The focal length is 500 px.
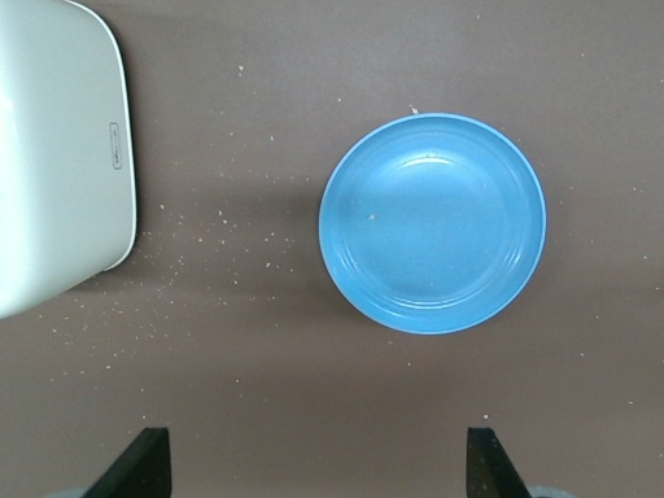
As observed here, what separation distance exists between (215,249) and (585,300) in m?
0.357

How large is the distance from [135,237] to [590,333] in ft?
1.471

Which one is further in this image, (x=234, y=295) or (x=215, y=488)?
(x=215, y=488)

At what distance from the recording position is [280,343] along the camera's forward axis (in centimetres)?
50.0

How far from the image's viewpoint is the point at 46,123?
32.5cm

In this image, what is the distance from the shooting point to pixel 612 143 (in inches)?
17.13

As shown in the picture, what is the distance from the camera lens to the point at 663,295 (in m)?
0.467

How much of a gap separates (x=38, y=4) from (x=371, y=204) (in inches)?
11.14

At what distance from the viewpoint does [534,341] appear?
0.487 metres

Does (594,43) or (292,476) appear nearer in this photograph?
(594,43)

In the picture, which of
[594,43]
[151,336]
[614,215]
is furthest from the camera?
[151,336]

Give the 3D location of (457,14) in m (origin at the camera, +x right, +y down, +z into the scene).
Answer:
(0.105, -0.197, 0.416)

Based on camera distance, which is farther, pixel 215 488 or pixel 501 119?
pixel 215 488

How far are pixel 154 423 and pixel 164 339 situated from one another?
0.098 metres

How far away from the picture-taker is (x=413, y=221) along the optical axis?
45.5 cm

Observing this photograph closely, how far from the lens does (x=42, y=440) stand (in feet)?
1.781

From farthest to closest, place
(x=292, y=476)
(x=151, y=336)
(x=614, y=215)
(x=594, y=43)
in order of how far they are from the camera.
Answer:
(x=292, y=476) → (x=151, y=336) → (x=614, y=215) → (x=594, y=43)

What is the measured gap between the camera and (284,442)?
529 millimetres

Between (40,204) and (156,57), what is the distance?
181mm

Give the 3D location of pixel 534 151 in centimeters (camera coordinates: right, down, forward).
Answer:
(18.1, -8.8, 44.1)

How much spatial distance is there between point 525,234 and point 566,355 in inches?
5.53

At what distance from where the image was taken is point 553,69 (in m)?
0.422

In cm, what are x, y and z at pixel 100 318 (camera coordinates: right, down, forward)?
(-22.8, 6.8, 50.3)
